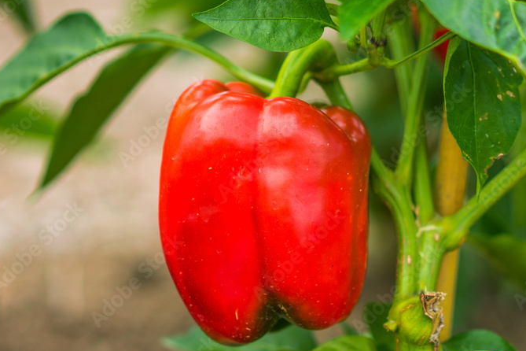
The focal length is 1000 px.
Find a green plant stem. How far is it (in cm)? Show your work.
Position in the image: (414, 108)
Opposite edges: (403, 186), (428, 16)
Span in pixels = sqrt((428 - 403)^2 + (186 - 16)^2) = 172 px
Actual span ≈ 7.2 cm
Depth = focal length * actual span / span in pixels = 1000 * 7.2 / 172 = 41.9 cm
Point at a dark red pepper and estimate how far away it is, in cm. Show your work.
Position in the image: (263, 209)
Opposite edges: (244, 84), (279, 315)
Span in pixels = sqrt((279 - 244)^2 + (315 - 84)^2) = 234 px
Actual span ≈ 9.0 cm
Depth = focal length * actual span / span in pixels = 1000 * 9.0 / 234 = 38.5 cm
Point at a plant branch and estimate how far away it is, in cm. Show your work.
Position in the image: (192, 48)
Opposite edges: (112, 37), (272, 81)
Span in pixels = sqrt((272 - 112)^2 + (81 - 37)^2) = 166 px
Actual span ≈ 7.1 cm
Depth = focal length * actual span / span in pixels = 1000 * 7.1 / 166 = 42.8 cm
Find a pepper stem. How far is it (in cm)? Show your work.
Position in the image: (302, 67)
Opposite edges: (269, 97), (329, 42)
Span in pixels = sqrt((329 - 269)^2 + (97 - 42)^2) = 81 px
Actual span ≈ 3.2 cm
Depth = focal length * actual span / span in pixels = 1000 * 3.2 / 81 = 39.5 cm
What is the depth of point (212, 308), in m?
0.393
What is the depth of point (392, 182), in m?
0.407
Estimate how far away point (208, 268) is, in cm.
39.0
